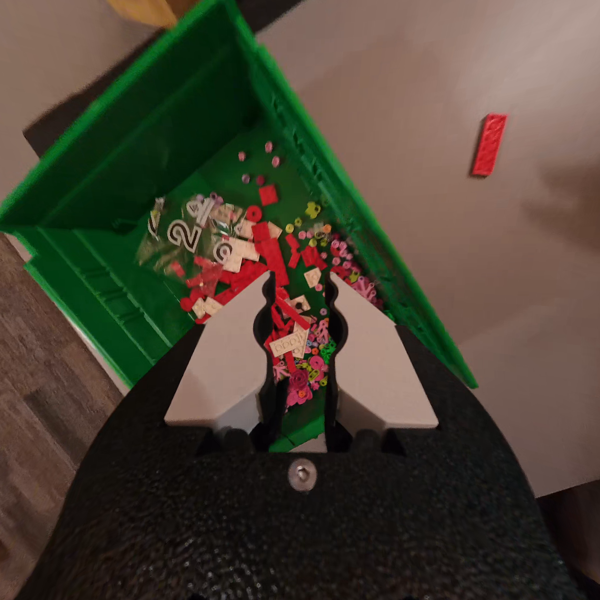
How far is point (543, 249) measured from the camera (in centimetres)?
24.0

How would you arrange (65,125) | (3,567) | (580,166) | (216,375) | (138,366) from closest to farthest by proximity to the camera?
1. (216,375)
2. (138,366)
3. (580,166)
4. (65,125)
5. (3,567)

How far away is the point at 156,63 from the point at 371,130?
0.172 metres

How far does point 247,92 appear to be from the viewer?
0.659ft

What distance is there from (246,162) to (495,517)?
0.275 meters

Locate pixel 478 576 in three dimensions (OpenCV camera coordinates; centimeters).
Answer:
(2.7, 4.2, 3.8)

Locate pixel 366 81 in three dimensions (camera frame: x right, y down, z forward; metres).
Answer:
(0.059, -0.193, 0.222)

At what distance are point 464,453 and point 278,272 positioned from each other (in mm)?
213

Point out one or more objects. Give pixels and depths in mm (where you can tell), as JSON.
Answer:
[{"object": "clear bag", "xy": [191, 240]}, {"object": "long red plate", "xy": [489, 144], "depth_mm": 222}, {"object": "green bin", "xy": [136, 136], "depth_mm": 177}]

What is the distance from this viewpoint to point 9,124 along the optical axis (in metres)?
0.252

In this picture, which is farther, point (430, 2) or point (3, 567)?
point (3, 567)

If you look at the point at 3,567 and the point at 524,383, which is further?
the point at 3,567

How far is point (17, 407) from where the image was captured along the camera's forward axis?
1.330m

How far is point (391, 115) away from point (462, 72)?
65 mm

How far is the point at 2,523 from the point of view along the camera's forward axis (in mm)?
1533

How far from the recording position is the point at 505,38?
0.208 meters

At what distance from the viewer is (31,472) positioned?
55.88 inches

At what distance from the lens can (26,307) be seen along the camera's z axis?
1.198m
